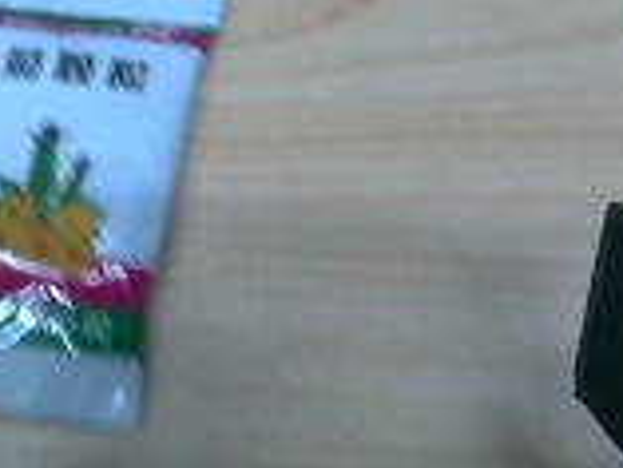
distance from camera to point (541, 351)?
12.4 cm
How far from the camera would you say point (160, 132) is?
13.7 cm
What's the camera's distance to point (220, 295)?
12.6 cm
